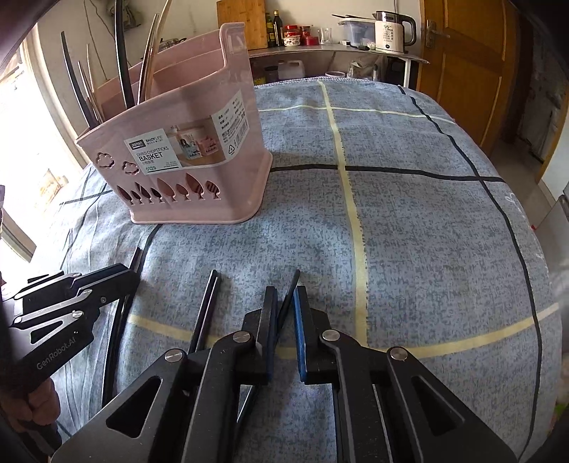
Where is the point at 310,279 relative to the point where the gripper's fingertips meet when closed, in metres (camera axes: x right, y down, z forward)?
(0.015, -0.012, 0.001)

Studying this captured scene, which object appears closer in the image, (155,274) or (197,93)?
(197,93)

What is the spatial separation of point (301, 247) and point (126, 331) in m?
0.147

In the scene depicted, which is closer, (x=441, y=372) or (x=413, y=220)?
(x=441, y=372)

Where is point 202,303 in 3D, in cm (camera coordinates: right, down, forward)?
(-5.2, 4.2, 13.0)

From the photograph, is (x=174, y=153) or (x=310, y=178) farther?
(x=310, y=178)

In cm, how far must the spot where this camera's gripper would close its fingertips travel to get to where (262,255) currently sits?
3.4

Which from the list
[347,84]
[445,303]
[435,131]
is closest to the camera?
[445,303]

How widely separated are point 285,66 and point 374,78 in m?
0.549

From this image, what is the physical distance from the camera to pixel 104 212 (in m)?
0.208

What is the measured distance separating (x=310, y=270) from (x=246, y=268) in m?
0.042

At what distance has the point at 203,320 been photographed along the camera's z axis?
12.5 centimetres

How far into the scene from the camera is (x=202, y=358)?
70 mm

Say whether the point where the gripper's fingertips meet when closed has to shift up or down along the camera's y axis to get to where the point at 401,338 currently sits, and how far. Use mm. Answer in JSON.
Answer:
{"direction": "down", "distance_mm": 19}

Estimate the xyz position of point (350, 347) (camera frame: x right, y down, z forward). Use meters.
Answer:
(0.025, 0.040, 0.071)

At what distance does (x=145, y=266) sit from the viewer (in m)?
0.153

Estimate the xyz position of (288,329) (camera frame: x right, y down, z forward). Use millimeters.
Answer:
(3, 50, 115)

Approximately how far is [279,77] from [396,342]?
1447 millimetres

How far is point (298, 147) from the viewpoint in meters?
0.214

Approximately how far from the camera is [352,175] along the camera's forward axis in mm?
179

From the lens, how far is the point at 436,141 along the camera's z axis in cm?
20.2

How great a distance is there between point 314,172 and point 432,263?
12.4 centimetres

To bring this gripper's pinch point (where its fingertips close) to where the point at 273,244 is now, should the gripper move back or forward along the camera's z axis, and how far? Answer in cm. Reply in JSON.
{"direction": "forward", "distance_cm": 2.0}

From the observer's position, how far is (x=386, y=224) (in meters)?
0.145

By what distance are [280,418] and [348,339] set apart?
0.062 metres

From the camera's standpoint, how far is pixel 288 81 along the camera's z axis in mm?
362

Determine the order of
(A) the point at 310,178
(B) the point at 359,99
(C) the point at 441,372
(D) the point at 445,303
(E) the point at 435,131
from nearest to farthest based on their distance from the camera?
(C) the point at 441,372
(D) the point at 445,303
(A) the point at 310,178
(E) the point at 435,131
(B) the point at 359,99
